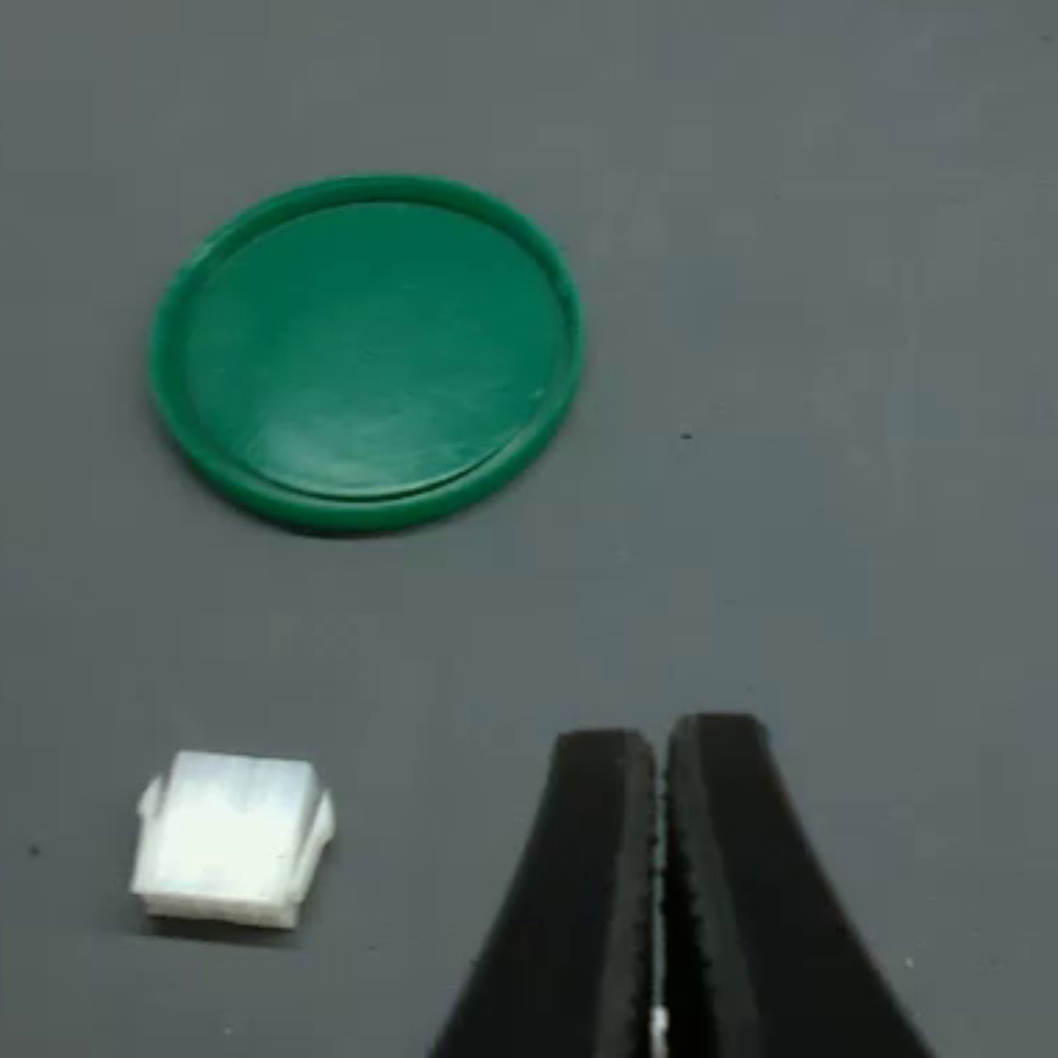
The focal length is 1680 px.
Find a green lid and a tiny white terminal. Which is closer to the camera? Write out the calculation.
Green lid: pixel (365, 351), depth ≈ 33.7 cm
Tiny white terminal: pixel (234, 837), depth ≈ 26.6 cm
Depths: 26.6 < 33.7
Closer: tiny white terminal
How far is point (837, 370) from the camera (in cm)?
33.4
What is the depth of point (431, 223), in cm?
35.7
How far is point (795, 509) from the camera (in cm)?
31.5
